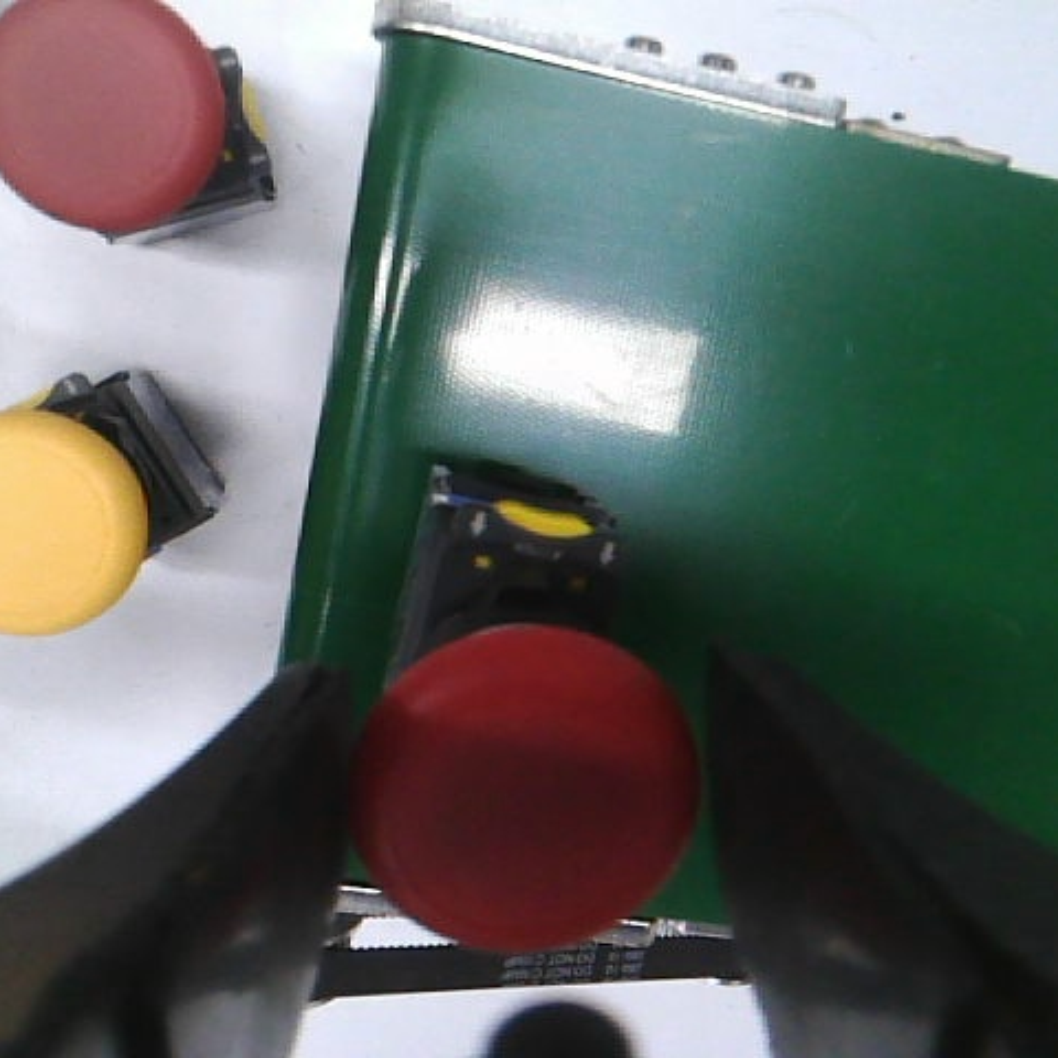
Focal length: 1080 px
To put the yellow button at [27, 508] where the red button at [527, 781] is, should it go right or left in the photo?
right

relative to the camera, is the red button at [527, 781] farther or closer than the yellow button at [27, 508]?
closer

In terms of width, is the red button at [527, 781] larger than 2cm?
yes

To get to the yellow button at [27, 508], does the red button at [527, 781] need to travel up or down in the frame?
up

